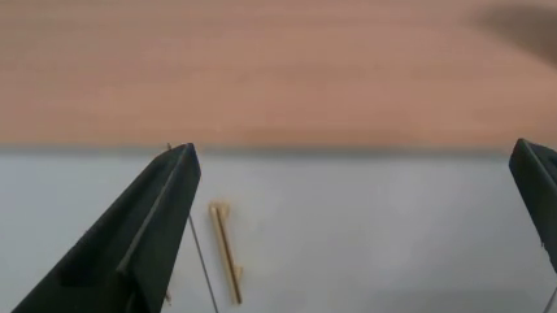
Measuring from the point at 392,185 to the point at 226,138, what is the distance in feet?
0.498

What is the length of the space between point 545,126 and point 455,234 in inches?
5.50

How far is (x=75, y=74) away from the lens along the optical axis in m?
0.465

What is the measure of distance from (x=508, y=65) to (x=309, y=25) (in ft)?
0.821

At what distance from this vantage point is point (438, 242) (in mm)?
418

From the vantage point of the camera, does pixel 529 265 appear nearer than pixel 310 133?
No

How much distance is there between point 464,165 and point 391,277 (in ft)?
0.574

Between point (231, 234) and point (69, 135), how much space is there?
170 millimetres

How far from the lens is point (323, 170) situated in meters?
0.367

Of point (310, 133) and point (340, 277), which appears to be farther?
point (340, 277)

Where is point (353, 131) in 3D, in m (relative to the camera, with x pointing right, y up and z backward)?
(0.063, 0.020, -0.343)

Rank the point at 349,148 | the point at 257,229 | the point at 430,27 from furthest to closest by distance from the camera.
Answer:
the point at 430,27, the point at 257,229, the point at 349,148

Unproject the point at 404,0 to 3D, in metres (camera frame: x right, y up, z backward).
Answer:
(0.193, 0.237, -0.627)

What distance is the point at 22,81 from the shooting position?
1.501 feet

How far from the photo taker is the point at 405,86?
0.399 metres

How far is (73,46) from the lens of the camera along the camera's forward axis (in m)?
0.531

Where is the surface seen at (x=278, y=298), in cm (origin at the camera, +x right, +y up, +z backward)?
(0.1, -17.1, -50.3)

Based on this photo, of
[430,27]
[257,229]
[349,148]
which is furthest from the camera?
[430,27]

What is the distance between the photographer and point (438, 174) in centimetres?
36.0

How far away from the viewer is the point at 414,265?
44.5 cm

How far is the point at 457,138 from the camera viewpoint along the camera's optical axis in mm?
328

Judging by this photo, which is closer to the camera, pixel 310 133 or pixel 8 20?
pixel 310 133

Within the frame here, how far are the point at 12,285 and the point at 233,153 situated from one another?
13.81 inches
